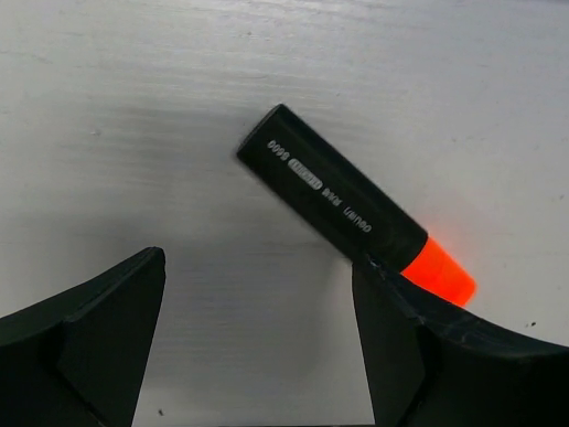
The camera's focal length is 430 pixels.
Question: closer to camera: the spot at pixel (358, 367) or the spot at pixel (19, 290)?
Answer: The spot at pixel (19, 290).

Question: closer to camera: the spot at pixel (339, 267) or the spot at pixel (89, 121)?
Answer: The spot at pixel (89, 121).

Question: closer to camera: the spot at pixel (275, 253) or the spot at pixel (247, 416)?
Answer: The spot at pixel (275, 253).

